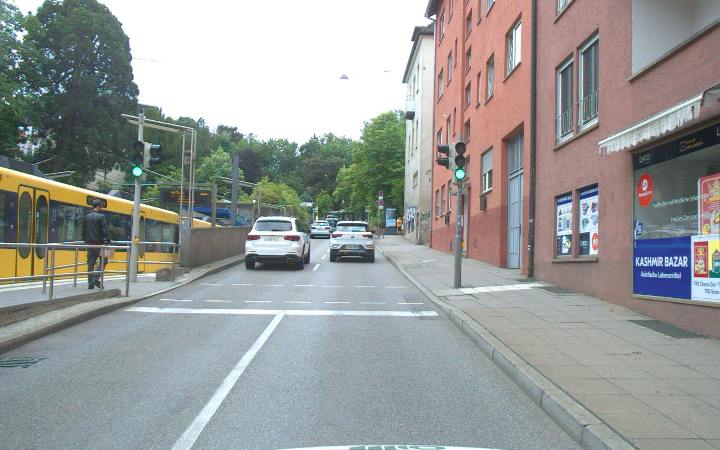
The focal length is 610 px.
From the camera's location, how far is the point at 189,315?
973cm

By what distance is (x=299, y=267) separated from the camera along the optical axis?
1888 centimetres

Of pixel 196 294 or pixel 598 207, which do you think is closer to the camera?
pixel 598 207

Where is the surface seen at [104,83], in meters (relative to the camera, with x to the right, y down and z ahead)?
(-24.72, -12.37, 57.14)

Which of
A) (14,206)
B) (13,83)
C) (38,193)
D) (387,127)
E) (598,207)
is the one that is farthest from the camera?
(387,127)

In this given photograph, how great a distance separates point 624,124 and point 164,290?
370 inches

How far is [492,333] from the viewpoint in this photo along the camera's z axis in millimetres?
7512

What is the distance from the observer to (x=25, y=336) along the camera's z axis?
23.8 ft

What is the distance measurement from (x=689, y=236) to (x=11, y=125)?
60.5 metres

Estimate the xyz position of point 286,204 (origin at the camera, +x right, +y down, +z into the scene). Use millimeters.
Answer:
(-6213, -1230, 47230)

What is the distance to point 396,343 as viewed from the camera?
303 inches

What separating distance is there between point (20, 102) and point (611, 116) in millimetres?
53118

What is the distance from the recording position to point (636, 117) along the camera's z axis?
31.9 ft

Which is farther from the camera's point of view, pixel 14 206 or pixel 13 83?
pixel 13 83

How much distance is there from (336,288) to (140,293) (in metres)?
4.32

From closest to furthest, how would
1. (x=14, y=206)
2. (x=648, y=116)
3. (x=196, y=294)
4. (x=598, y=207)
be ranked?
(x=648, y=116) → (x=598, y=207) → (x=196, y=294) → (x=14, y=206)

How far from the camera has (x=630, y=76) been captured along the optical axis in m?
9.92

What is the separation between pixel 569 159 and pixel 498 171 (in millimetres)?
5829

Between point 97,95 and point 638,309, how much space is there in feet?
177

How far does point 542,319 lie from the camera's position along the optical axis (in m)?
8.63

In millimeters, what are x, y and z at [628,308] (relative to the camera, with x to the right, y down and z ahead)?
(4098, 1298, 9448)

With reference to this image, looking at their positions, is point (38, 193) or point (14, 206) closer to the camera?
point (14, 206)

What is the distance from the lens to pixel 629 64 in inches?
393
